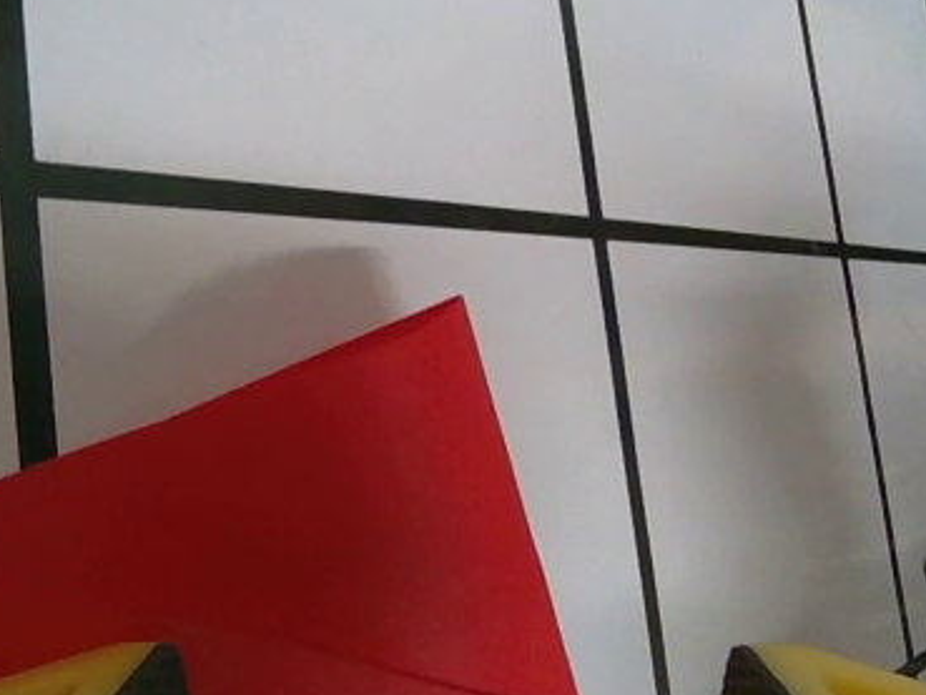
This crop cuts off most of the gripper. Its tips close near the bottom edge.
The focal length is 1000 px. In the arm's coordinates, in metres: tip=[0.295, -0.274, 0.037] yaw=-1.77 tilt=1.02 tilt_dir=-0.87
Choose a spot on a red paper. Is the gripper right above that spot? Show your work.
Red paper: pixel (294, 573)
Where the gripper would land: (292, 674)
Gap right in the image ~ 0.000 m
Gap up in the image ~ 0.011 m
Image right, in the arm's axes = (cos(yaw), sin(yaw)) = (cos(-1.77), sin(-1.77)) = (-0.198, -0.980)
Image up, in the arm's axes = (-sin(yaw), cos(yaw)) = (0.980, -0.198)
Move = gap right * image right + gap up * image up = 0.000 * (-0.198, -0.980) + 0.011 * (0.980, -0.198) = (0.011, -0.002) m
New position = tip + move = (0.295, -0.274) + (0.011, -0.002) = (0.306, -0.276) m
Length of the move = sqrt(0.011**2 + (-0.002)**2) = 0.011 m
Lined up (within 0.02 m)? 0.011 < 0.02, so yes
